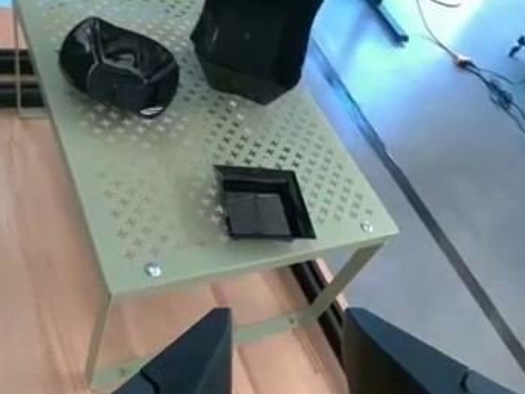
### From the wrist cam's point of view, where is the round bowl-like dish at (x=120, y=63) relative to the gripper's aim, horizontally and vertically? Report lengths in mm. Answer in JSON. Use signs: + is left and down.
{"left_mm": 105, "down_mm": -53}

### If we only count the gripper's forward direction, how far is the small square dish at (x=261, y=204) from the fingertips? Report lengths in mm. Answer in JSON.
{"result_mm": 234}

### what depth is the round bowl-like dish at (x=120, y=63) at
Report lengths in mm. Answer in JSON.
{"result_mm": 361}

